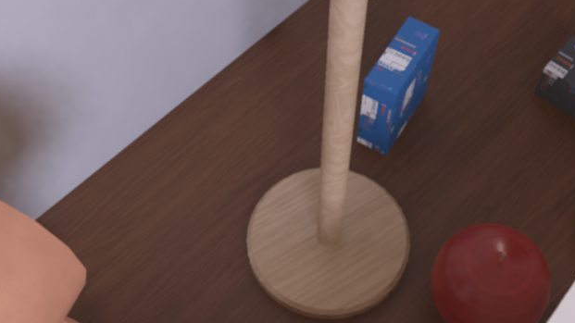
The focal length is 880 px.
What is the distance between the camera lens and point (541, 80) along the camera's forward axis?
718mm

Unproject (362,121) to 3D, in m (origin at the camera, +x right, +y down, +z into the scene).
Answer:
(0.059, -0.031, 0.684)

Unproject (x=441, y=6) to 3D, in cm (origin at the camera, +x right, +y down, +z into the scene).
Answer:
(13.9, -14.0, 78.6)

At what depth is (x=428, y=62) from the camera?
0.681m

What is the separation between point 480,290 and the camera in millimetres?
570

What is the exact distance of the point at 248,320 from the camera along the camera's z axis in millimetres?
633

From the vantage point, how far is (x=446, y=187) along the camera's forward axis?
27.15 inches

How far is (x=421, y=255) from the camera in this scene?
659 mm

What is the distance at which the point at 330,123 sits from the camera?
20.08 inches

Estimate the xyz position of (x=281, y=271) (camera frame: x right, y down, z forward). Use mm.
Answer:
(-4, 80, 638)

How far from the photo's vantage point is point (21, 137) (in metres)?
0.600

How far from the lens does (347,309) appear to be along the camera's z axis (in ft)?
2.046
